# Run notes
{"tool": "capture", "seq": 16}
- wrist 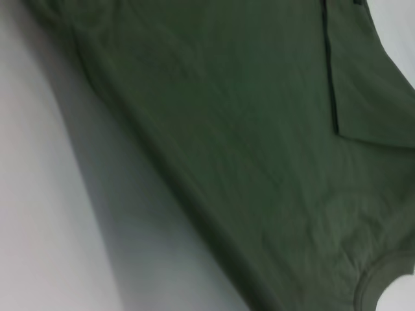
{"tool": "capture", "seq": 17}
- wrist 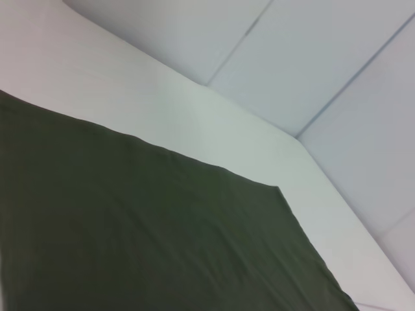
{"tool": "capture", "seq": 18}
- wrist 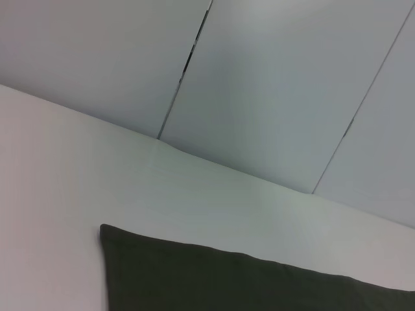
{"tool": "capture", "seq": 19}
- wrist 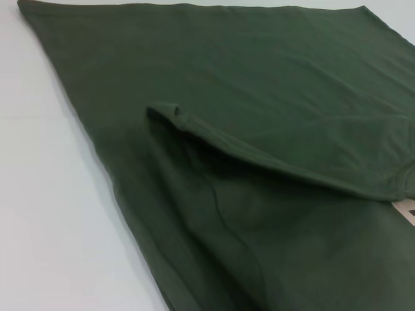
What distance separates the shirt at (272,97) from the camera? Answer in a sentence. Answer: It's roughly 0.373 meters from the lens.
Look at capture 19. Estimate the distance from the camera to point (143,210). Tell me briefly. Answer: Looks like 0.247 meters.
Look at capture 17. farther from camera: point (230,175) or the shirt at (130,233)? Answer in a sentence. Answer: It's point (230,175).
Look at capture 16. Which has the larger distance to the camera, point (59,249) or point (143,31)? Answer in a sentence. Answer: Point (143,31) is deeper.
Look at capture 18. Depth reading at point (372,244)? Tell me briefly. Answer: 0.756 meters, roughly.
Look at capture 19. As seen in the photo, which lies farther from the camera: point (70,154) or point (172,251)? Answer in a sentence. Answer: The more distant is point (70,154).
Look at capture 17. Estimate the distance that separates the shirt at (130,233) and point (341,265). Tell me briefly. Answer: About 0.436 meters apart.
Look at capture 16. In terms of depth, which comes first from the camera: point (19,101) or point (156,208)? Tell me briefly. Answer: Point (19,101), it seems.
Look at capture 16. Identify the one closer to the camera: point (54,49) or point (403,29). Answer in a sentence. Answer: Point (54,49) is in front.
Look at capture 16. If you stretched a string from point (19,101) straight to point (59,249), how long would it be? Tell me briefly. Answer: Just about 0.081 meters.
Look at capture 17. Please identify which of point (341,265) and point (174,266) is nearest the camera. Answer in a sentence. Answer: Point (174,266) sits closer.
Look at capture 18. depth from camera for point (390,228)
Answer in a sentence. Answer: I'd estimate 0.916 meters.
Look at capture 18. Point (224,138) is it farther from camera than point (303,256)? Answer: Yes.
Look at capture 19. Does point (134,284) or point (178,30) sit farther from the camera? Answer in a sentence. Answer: Point (178,30) is the farther one.
